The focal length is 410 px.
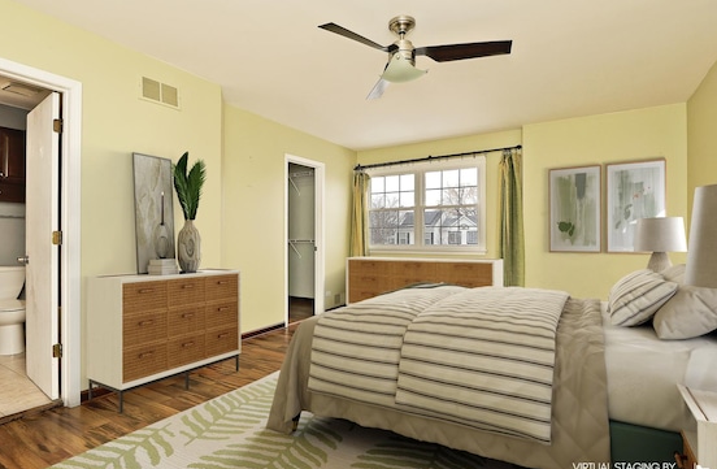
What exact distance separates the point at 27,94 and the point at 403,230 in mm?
4562

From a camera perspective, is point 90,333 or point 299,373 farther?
point 90,333

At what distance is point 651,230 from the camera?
126 inches

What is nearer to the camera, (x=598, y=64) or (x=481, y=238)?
(x=598, y=64)

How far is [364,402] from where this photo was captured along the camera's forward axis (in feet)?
6.60

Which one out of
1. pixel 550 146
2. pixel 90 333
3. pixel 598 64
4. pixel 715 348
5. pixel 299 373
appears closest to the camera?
pixel 715 348

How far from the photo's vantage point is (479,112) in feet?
15.1

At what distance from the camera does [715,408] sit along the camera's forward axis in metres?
1.21

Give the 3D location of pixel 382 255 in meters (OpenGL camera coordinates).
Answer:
(0.36, -0.32, -6.27)

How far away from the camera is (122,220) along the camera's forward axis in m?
2.98

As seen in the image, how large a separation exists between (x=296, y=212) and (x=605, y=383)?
17.8 ft

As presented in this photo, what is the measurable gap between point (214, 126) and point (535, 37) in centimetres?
269

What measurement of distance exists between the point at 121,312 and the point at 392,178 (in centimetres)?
442

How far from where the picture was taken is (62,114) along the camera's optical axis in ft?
8.79

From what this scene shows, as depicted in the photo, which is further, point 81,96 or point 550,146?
point 550,146

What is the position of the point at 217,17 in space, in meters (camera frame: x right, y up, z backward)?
(-0.90, 1.38, -2.63)

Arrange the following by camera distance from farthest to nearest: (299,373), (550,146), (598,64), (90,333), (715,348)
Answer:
1. (550,146)
2. (598,64)
3. (90,333)
4. (299,373)
5. (715,348)

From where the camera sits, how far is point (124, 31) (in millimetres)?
2788

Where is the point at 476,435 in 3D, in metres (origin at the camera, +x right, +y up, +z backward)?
(0.50, -0.87, -1.79)

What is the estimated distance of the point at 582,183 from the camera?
4819 mm

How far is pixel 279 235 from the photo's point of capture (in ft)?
16.5

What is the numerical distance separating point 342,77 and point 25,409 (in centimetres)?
331

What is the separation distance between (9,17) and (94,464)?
2.57m
